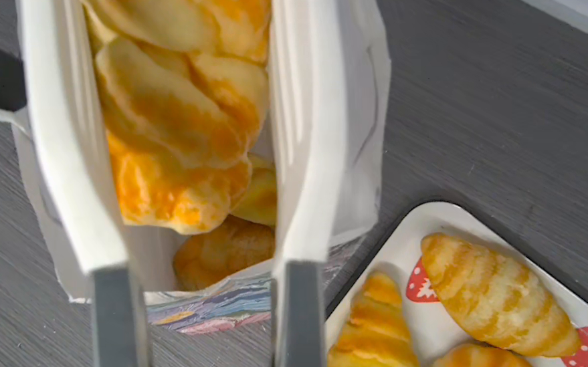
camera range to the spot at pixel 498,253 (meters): 0.402
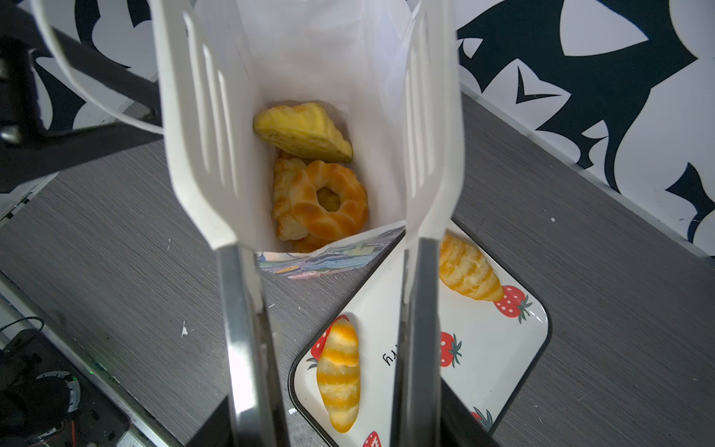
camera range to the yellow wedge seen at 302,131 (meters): 0.280
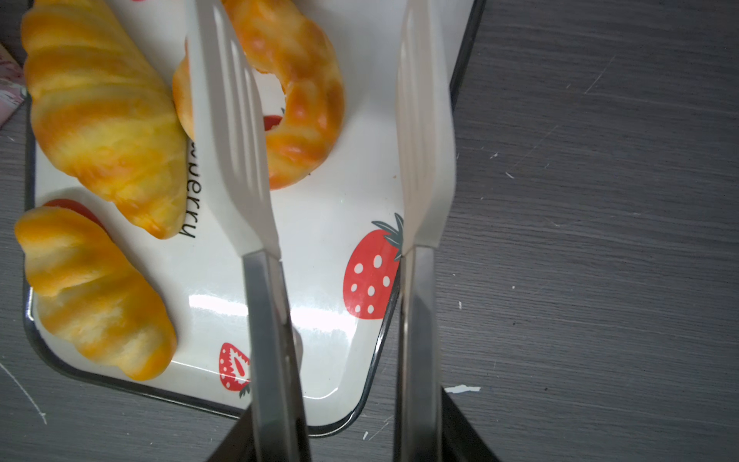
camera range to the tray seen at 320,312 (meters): 0.204
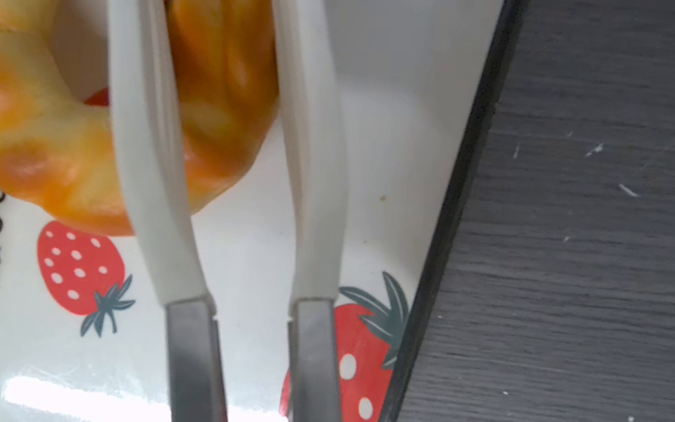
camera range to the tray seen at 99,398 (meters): 0.167
